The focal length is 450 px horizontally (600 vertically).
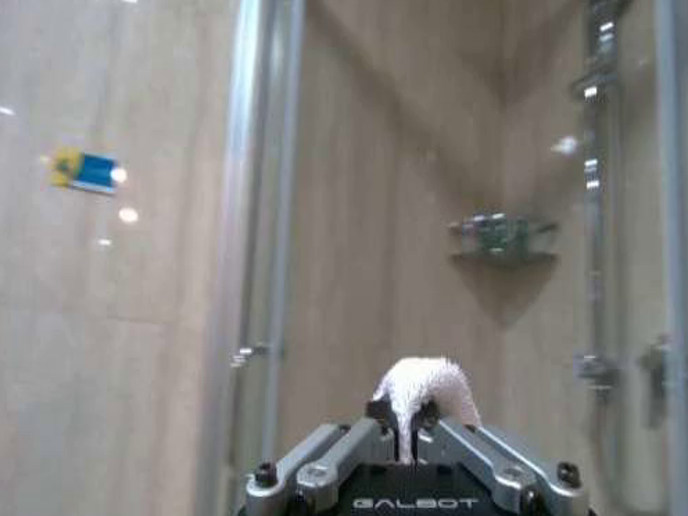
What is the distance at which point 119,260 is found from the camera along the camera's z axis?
1.070 meters

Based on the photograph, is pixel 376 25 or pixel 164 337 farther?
pixel 376 25

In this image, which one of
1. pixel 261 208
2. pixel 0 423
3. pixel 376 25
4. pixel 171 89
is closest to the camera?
pixel 261 208

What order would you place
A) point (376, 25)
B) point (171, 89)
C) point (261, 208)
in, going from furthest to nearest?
point (376, 25) > point (171, 89) > point (261, 208)

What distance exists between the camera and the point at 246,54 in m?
1.202

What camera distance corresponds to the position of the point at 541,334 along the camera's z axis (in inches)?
49.93

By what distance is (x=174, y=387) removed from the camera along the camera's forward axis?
107.0 centimetres

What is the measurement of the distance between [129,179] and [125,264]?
151 mm

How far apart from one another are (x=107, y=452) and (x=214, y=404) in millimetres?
230

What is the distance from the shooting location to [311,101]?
4.175 ft

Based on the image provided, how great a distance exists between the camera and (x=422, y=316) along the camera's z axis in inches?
52.28

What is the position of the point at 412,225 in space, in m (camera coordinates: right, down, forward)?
(0.211, -0.076, 1.355)

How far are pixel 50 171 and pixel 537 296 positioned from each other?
4.174 ft

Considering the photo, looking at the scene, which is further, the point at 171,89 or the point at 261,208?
the point at 171,89

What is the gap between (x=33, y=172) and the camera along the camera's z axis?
1.038 m

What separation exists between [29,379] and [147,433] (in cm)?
24.6

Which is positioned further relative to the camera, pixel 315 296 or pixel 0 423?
pixel 315 296

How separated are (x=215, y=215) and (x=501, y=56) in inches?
42.06

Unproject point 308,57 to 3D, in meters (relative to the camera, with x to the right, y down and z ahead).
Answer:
(-0.092, -0.408, 1.233)

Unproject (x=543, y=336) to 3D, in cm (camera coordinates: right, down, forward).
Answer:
(57.9, 16.9, 126.2)

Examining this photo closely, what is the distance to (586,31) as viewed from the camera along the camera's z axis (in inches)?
47.59

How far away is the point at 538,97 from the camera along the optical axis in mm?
1397

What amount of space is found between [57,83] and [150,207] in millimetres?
283
